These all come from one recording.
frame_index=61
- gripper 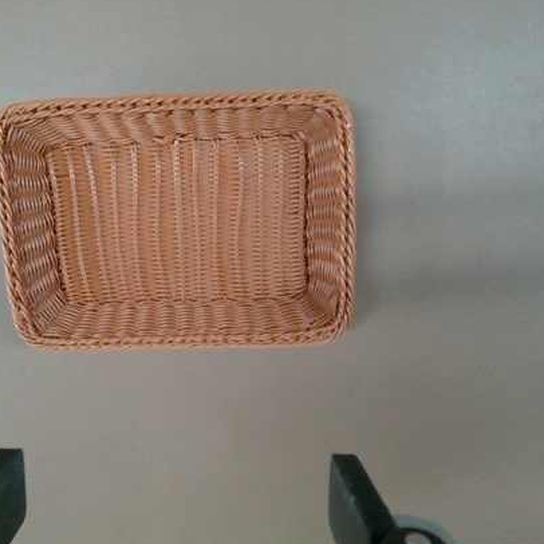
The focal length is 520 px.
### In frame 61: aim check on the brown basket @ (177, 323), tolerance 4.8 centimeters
yes

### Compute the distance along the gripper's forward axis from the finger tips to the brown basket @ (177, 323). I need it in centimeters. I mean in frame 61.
39 centimeters

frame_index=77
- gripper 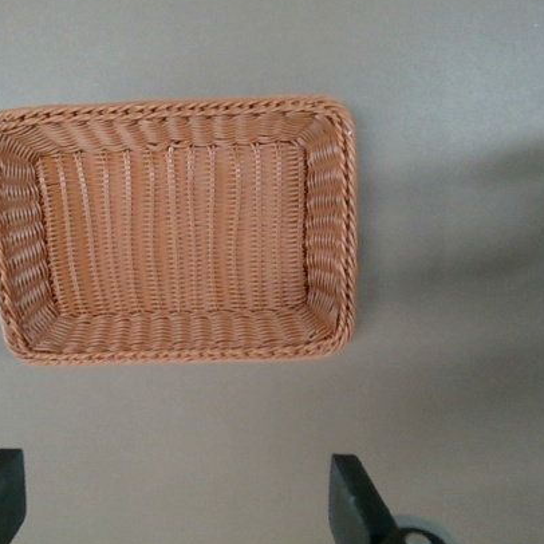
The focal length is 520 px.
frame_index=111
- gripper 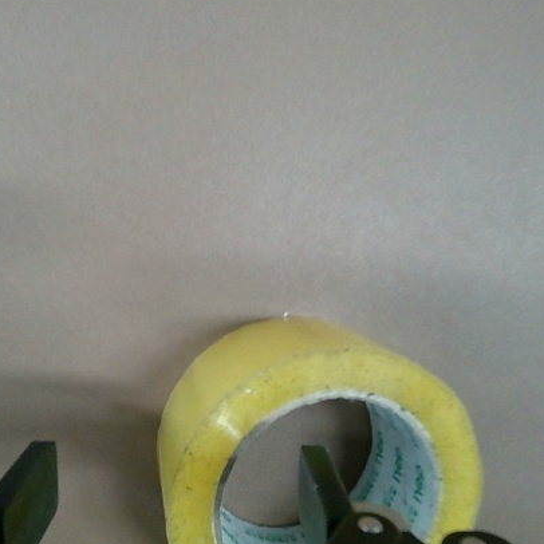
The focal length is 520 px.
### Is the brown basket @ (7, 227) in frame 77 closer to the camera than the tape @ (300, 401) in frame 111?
no

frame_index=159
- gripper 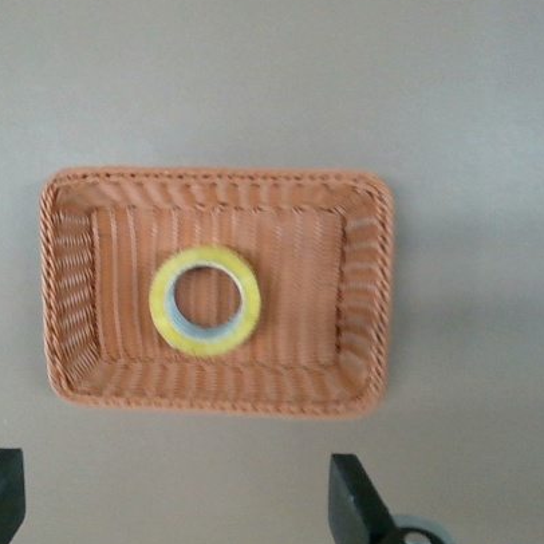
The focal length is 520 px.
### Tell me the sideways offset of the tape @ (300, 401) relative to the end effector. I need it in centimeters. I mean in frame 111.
4 centimeters to the right

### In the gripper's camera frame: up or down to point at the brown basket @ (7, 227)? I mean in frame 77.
up

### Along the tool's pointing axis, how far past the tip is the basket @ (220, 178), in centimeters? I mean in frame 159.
35 centimeters

